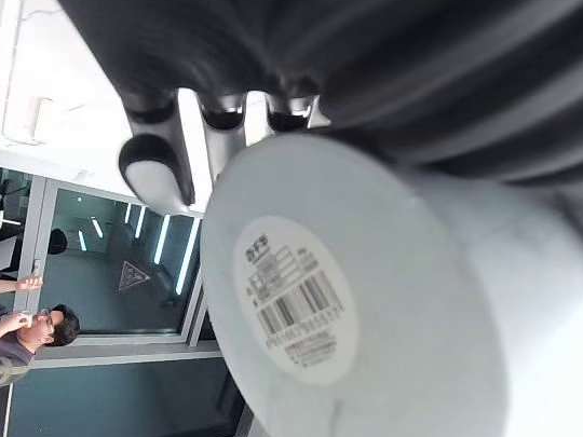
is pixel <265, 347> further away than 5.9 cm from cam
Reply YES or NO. YES
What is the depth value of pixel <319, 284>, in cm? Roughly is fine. 8 cm from the camera.
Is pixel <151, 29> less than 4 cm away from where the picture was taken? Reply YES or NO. NO
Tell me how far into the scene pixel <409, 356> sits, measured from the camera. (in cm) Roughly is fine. 7 cm or so.
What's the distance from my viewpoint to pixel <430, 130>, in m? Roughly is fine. Estimated at 0.06 m.
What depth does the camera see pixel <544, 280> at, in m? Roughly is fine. It's roughly 0.06 m from the lens.
